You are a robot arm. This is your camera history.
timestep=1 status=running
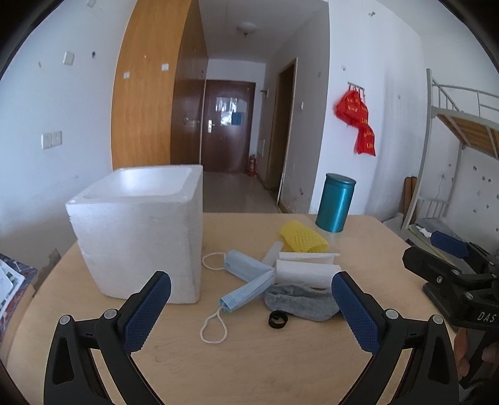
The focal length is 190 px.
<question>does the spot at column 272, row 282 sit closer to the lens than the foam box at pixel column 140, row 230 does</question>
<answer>no</answer>
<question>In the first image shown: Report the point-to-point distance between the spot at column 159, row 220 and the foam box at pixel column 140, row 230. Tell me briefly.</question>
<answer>Around 2.7 cm, point to point.</answer>
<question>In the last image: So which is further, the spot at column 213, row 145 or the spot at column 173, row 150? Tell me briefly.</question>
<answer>The spot at column 213, row 145, by depth.</answer>
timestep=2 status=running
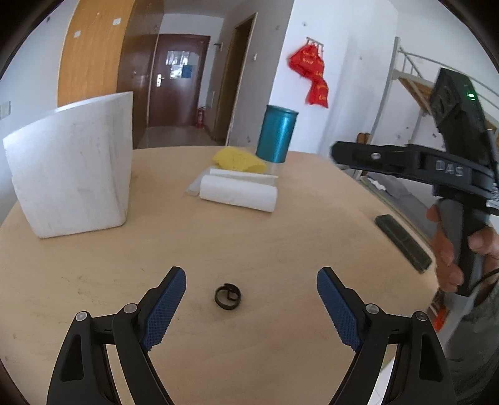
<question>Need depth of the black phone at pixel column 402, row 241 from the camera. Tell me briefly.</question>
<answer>It's roughly 29.0 cm from the lens.</answer>
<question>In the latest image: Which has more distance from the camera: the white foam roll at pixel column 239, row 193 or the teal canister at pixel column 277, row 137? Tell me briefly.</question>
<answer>The teal canister, by depth.</answer>
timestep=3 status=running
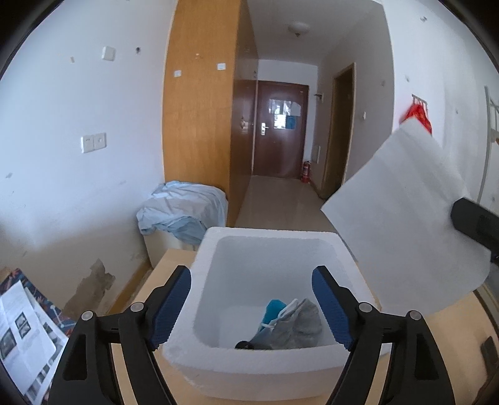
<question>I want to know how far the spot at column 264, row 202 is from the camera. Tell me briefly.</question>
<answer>That's 270.1 cm.</answer>
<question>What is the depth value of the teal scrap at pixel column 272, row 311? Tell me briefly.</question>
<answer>About 19.2 cm from the camera.</answer>
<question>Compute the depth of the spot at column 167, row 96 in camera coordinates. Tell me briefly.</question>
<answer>The camera is 119.7 cm from the spot at column 167, row 96.</answer>
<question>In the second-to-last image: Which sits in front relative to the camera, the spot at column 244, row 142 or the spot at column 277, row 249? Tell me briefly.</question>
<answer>The spot at column 277, row 249 sits closer.</answer>
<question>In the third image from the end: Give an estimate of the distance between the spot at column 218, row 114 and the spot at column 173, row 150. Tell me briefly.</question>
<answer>My estimate is 242.9 cm.</answer>
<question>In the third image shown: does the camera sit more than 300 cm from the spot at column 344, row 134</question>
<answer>no</answer>
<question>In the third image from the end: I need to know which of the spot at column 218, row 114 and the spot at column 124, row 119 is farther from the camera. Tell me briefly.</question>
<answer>It would be the spot at column 218, row 114.</answer>
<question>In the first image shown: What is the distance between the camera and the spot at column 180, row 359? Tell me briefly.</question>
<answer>The spot at column 180, row 359 sits about 16.6 cm away.</answer>
